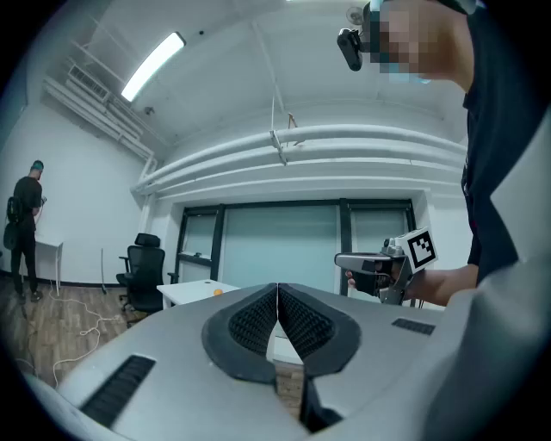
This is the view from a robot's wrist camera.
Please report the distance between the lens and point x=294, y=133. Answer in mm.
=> 907 mm
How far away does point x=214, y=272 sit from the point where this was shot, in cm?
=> 171.3 cm
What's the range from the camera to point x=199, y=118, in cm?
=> 188.6 cm
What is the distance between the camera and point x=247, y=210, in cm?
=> 189.7 cm
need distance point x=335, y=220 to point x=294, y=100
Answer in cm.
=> 188.2 cm
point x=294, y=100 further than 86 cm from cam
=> yes
